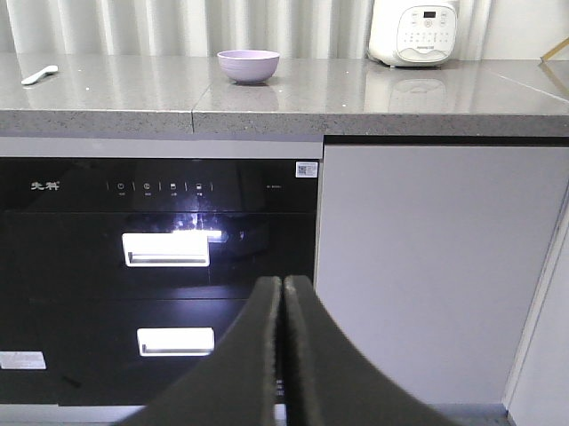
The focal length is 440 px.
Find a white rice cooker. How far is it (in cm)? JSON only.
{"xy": [414, 33], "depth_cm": 109.6}
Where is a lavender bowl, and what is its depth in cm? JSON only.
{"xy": [248, 67], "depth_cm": 90.4}
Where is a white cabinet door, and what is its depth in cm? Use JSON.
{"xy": [435, 266], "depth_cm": 89.5}
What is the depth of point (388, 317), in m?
0.953
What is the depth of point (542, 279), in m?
0.904
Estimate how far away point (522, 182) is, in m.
0.814
